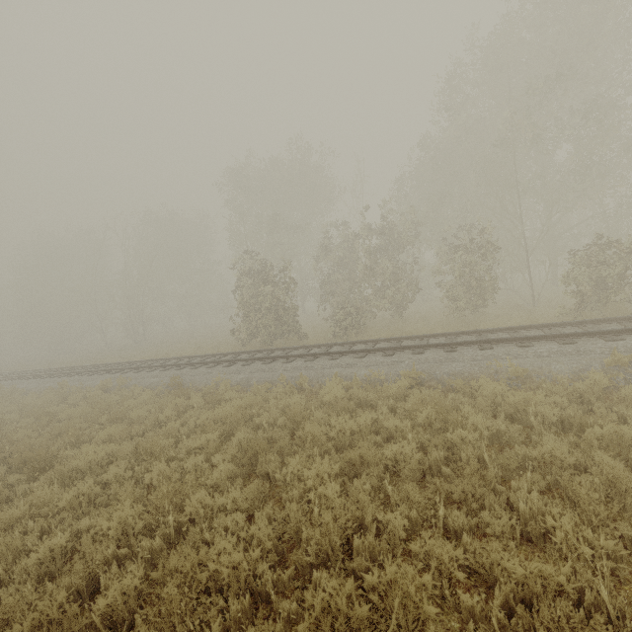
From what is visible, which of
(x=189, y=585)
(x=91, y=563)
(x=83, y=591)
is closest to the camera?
(x=189, y=585)

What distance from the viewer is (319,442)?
6355 mm

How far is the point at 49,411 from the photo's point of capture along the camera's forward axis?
11734 mm

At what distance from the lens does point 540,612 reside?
2.60 meters

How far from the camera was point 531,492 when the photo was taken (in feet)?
13.8

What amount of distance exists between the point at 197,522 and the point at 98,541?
1480mm

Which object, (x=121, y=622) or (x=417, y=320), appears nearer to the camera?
(x=121, y=622)

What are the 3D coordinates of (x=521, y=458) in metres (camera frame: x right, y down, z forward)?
(3.30, 2.29, 5.07)

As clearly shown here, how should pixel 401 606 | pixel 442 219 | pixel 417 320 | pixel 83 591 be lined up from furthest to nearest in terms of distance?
pixel 442 219
pixel 417 320
pixel 83 591
pixel 401 606

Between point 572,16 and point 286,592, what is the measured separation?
26159mm

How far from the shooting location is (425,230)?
24969 mm

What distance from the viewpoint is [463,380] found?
8320mm

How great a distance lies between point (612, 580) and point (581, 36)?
2545cm

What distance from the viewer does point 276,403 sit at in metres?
8.91

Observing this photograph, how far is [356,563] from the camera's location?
3.62 meters

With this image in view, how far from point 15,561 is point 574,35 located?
2876 cm

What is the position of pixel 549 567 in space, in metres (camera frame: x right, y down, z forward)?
(2.16, 2.32, 2.92)

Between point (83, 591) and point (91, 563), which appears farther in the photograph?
point (91, 563)

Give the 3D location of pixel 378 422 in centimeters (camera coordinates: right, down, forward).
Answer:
(138, 233, 695)

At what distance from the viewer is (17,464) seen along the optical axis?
24.9 feet

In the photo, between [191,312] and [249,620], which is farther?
[191,312]
